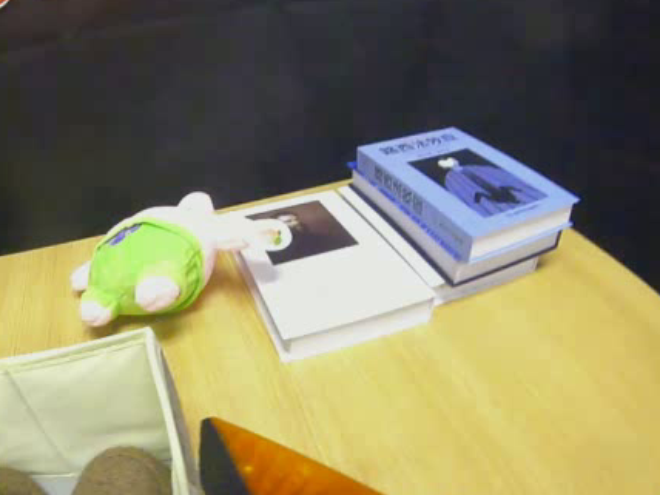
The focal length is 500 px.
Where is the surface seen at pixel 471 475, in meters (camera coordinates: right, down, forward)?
(0.139, 0.203, 0.367)

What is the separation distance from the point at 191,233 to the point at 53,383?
249 mm

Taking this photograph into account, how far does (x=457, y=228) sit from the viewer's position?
0.503 meters

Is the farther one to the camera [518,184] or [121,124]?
[121,124]

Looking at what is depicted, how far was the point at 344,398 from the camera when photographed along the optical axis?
442 mm

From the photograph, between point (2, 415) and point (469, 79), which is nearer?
point (2, 415)

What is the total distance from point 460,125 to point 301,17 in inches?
15.35

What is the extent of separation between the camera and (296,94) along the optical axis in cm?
78.3

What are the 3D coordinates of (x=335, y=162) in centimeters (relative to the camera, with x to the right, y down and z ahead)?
(1.4, -16.5, 88.0)

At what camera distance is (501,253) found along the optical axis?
52.1cm

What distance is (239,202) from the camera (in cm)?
84.1

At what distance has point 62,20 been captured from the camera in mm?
567

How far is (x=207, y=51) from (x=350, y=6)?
0.259 meters

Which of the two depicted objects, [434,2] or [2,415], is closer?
[2,415]

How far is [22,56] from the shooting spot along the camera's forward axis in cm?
56.7

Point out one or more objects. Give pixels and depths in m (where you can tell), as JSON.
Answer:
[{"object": "wooden table", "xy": [483, 414], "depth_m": 0.422}, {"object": "white book", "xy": [336, 275], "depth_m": 0.543}, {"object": "box", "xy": [167, 417]}]

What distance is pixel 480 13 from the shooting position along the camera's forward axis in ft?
2.738

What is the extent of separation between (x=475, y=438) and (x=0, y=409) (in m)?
0.377
